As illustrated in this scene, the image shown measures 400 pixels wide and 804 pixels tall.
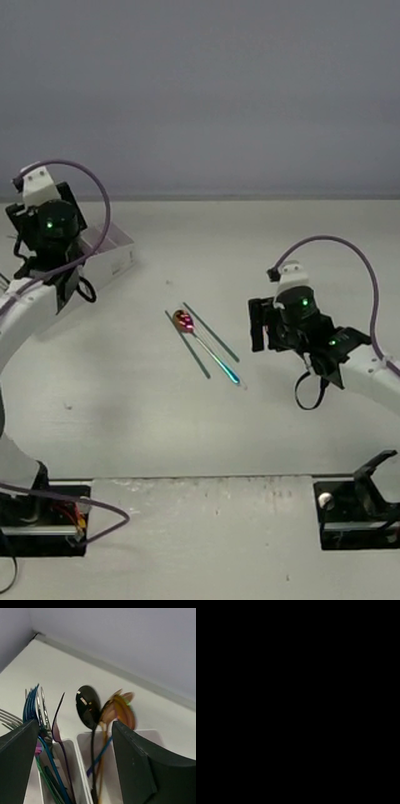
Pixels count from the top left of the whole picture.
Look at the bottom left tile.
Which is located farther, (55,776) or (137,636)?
(137,636)

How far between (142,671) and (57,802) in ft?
1.129

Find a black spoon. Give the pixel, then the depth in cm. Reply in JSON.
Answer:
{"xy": [88, 707], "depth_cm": 21.3}

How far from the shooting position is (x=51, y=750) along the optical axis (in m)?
0.221

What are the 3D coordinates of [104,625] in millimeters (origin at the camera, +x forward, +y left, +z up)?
(409, -13, 176)

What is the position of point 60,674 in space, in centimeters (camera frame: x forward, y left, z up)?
(44.7, 9.1, 7.5)

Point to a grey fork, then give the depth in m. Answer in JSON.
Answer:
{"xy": [7, 717], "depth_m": 0.372}

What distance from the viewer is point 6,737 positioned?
9.9 cm

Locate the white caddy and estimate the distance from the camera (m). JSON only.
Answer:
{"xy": [82, 769], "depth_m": 0.213}

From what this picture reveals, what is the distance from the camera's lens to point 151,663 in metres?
0.436

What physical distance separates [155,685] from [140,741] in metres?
0.399

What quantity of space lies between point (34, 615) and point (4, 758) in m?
0.483

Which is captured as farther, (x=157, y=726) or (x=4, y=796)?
(x=157, y=726)

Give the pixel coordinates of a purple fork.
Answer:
(55,727)

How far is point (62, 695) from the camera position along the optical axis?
41.8cm

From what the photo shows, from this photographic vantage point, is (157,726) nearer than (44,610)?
Yes

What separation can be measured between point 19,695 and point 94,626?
8.95 inches

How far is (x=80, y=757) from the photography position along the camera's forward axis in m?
0.218

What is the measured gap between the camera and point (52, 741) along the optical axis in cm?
22.0

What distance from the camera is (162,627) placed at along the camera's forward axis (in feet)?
1.185

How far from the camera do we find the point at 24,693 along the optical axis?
407 millimetres

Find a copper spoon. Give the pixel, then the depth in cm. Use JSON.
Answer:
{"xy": [121, 707], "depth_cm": 20.5}
